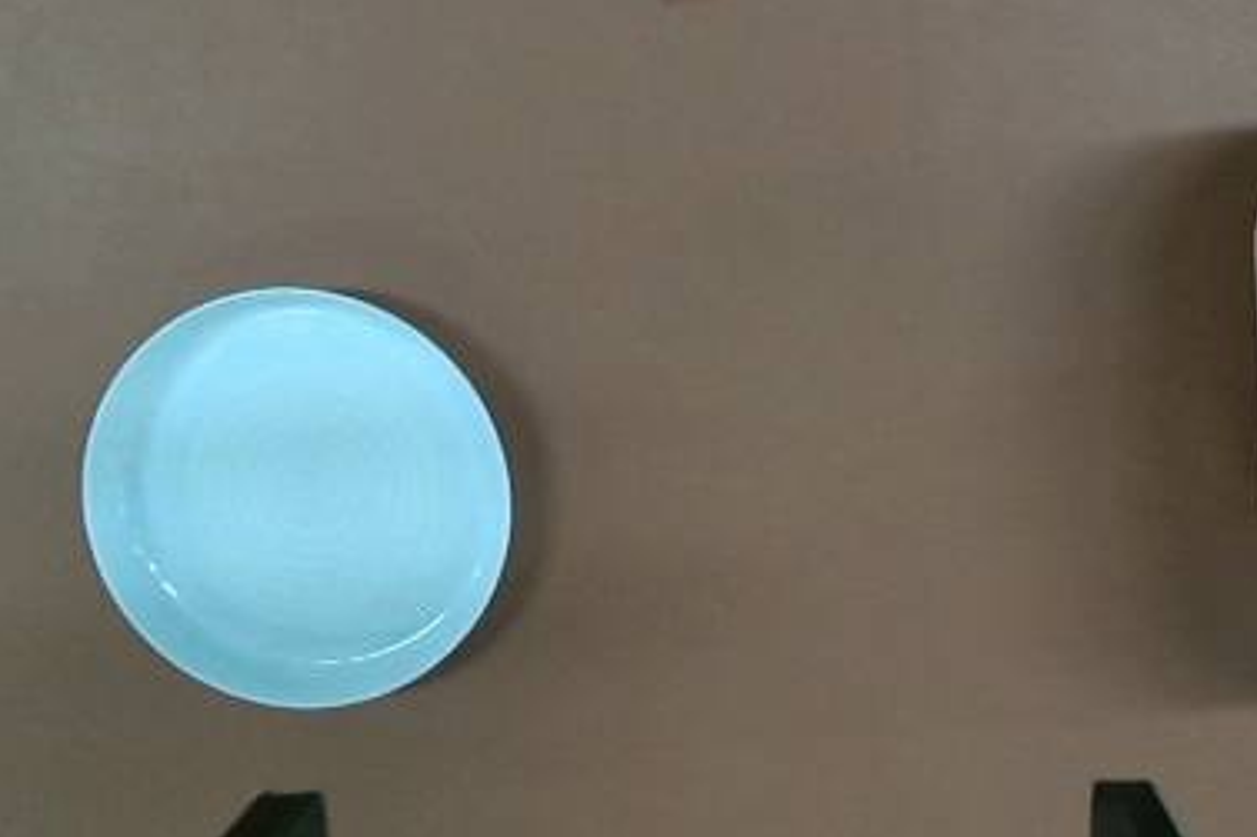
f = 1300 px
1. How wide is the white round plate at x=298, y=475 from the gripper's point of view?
It's about 18.4 centimeters across.
